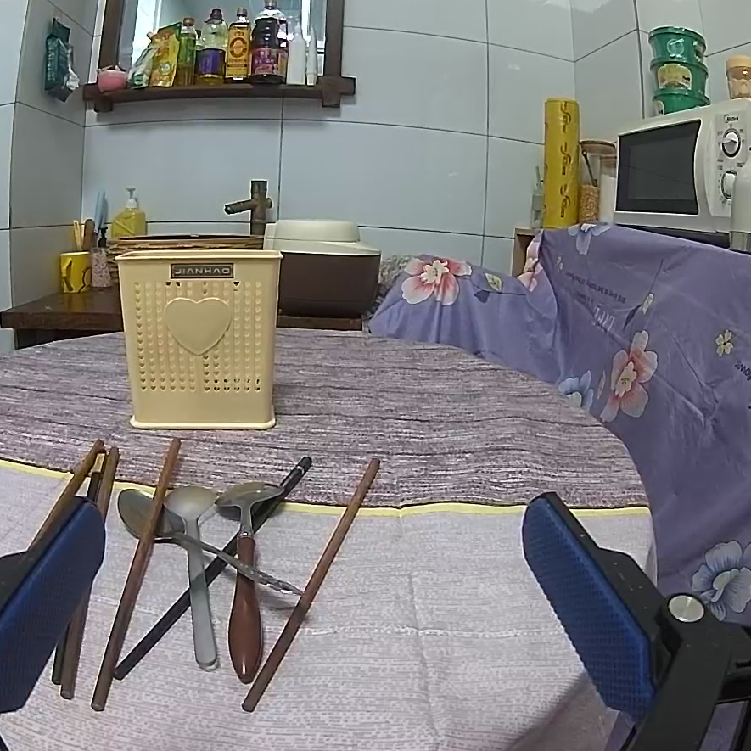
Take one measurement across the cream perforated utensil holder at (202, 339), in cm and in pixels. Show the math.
Real size ~ 13.2 cm
Opposite edges: (125, 339), (274, 339)
Apparent size = 274 - 125 = 149 px
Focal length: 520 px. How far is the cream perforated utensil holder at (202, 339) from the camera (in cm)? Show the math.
Depth = focal length * real size / apparent size = 520 * 13.2 / 149 = 46.1 cm
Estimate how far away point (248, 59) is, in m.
1.247
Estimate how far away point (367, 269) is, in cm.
100.9
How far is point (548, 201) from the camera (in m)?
1.243
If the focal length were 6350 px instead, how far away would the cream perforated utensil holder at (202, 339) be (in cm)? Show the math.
Depth = focal length * real size / apparent size = 6350 * 13.2 / 149 = 562.6 cm
